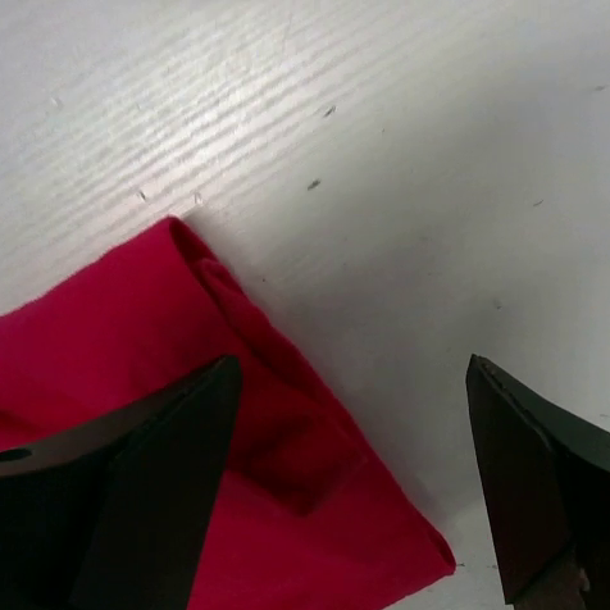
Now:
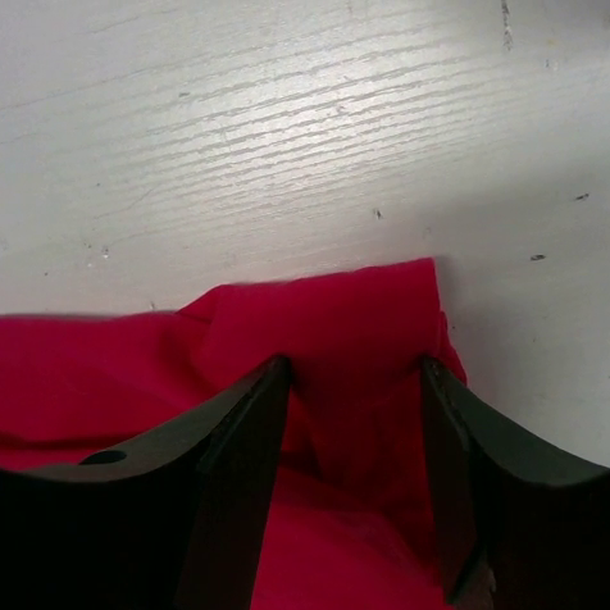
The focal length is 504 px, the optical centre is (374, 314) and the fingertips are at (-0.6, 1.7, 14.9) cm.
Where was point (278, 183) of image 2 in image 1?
[30, 200]
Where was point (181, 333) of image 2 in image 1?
out of view
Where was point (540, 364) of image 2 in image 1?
[360, 286]
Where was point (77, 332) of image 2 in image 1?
out of view
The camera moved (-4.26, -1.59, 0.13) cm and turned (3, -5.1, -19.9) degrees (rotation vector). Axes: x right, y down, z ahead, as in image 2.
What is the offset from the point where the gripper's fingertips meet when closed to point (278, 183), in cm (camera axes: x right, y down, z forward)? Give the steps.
Same point in image 1: (30, 200)
Lens distortion: small
With the camera's turn undone = (30, 200) rotated by (-3, 5.1, 19.9) degrees = (146, 137)
Shift in x = 146 - 278 = -132 px
Pixels from centre = 146 - 374 = -228 px
Depth = (focal length * move right - pixels from centre * move ahead) / shift = (504 * (-4.26) - (-228) * 0.13) / (-132) = (-2147.04 - (-29.64)) / (-132) = -2117.4 / (-132) = 16.0 cm
Right of the camera = (x - centre x) * depth / focal length = (278 - 374) * 16.0 / 504 = -3.0 cm
Down from the camera = (y - centre y) * depth / focal length = (183 - 314) * 16.0 / 504 = -4.2 cm
Offset = (right, down, depth) - fingertips = (-3.0, -4.2, 16.0) - (-0.6, 1.7, 14.9) = (-2.4, -5.9, 1.1) cm
Would the fingertips close on that exact spot? no
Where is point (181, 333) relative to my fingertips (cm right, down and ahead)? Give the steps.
Same point in image 1: out of view, so can't triangulate
Depth: about 16.1 cm
Right of the camera = (x - centre x) * depth / focal length = (181 - 374) * 16.1 / 504 = -6.2 cm
Down from the camera = (y - centre y) * depth / focal length = (333 - 314) * 16.1 / 504 = 0.6 cm
Offset = (right, down, depth) - fingertips = (-6.2, 0.6, 16.1) - (-0.6, 1.7, 14.9) = (-5.6, -1.1, 1.2) cm
Would the fingertips close on that exact spot? no
